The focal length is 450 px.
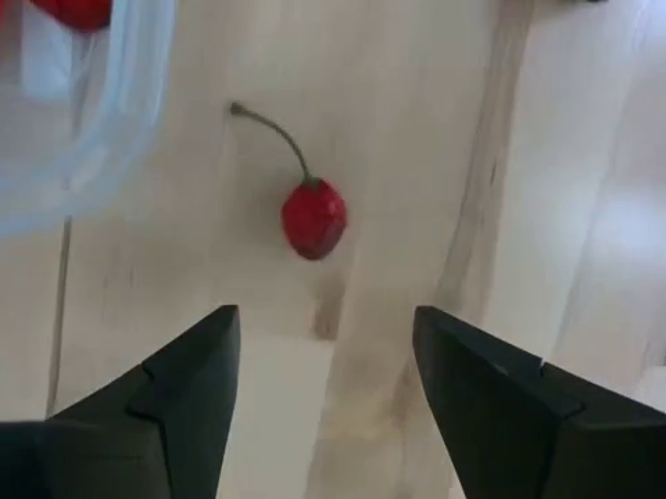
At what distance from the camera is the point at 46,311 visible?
12.3 centimetres

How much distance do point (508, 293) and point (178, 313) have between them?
114mm

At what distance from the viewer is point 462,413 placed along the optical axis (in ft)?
0.286

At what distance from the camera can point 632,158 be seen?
0.170 m

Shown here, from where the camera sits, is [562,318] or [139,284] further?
[562,318]

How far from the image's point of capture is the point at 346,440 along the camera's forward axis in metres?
0.158

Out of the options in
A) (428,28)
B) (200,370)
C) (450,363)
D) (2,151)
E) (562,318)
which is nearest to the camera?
(200,370)

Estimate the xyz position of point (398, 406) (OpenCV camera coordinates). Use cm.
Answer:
(2.3, 5.6, 16.2)

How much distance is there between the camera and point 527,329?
172 mm

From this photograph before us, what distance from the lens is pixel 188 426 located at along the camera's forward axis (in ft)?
0.207

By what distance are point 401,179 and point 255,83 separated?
0.053 m

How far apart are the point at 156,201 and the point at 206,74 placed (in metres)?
0.038

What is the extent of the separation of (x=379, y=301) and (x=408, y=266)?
0.049 feet

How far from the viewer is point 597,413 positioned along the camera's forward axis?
0.062 m

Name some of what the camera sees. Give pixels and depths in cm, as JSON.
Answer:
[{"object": "cherry", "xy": [311, 218], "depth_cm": 13.3}]

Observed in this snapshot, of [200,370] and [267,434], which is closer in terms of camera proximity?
[200,370]

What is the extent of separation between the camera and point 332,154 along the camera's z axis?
137mm

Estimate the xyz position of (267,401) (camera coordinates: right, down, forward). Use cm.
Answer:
(-2.2, 5.0, 14.7)
